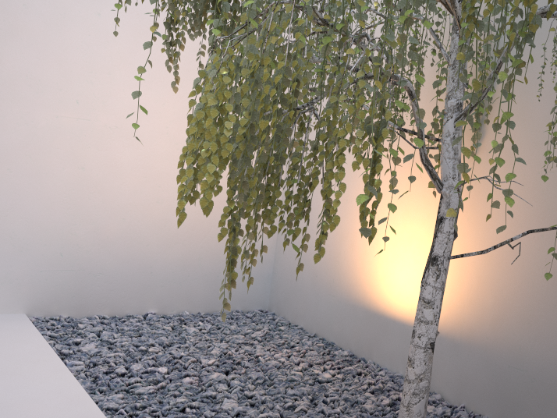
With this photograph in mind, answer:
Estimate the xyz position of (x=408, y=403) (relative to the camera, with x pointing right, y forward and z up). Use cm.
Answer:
(50, 246, -75)

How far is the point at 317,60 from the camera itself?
216cm

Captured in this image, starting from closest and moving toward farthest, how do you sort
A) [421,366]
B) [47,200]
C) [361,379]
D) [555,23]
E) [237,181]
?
1. [237,181]
2. [421,366]
3. [555,23]
4. [361,379]
5. [47,200]

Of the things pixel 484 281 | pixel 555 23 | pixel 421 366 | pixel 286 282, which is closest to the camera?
pixel 421 366

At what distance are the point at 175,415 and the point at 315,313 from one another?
1.63 meters

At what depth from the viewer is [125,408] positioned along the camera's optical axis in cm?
282

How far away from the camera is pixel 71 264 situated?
426 cm

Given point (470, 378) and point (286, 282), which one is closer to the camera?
point (470, 378)

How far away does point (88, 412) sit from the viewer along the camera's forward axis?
2.71 metres

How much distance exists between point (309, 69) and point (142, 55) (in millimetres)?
2529

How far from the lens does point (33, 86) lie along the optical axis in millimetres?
4077

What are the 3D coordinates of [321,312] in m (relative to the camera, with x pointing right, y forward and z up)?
(0.28, 4.20, -0.65)

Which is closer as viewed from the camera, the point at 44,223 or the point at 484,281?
the point at 484,281

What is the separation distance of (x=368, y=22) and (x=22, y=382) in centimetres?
258

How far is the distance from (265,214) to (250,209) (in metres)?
0.15

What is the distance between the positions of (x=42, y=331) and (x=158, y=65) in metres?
1.65

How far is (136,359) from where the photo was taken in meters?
3.50

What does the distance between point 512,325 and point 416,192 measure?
3.19 feet

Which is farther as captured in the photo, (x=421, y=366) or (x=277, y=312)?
(x=277, y=312)

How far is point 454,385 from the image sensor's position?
10.0 feet

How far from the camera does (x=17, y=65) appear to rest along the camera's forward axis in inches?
159

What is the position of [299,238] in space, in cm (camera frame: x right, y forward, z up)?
(14, 453, -20)

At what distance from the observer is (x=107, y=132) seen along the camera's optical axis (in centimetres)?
426
